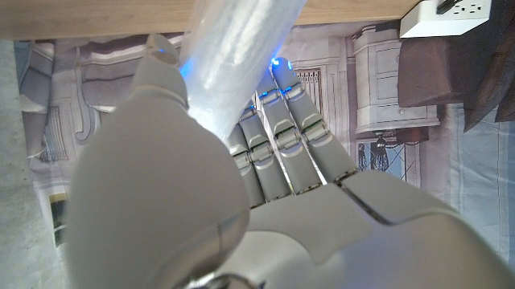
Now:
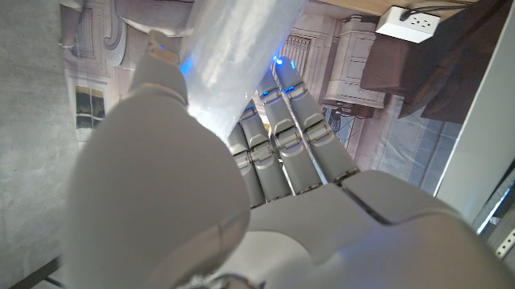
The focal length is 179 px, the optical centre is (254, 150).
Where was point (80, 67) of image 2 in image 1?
[54, 172]
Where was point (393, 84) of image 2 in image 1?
[442, 92]
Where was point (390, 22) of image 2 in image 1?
[424, 20]
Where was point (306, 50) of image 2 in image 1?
[317, 83]
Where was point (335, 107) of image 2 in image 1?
[374, 139]
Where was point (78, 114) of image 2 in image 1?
[56, 229]
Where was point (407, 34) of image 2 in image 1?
[448, 28]
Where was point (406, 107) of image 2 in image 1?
[471, 114]
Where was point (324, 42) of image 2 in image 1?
[338, 67]
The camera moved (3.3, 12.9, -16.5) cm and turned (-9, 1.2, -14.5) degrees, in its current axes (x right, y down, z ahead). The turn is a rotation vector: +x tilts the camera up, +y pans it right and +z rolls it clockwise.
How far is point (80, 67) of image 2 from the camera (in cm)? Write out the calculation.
Same point in image 1: (54, 172)
Lens distortion: small, but non-square pixels can throw off triangulation
Estimated depth ~ 82.3 cm
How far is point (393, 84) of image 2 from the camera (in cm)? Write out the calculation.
Same point in image 1: (442, 92)
Lens distortion: small, but non-square pixels can throw off triangulation
Estimated depth ~ 64.4 cm
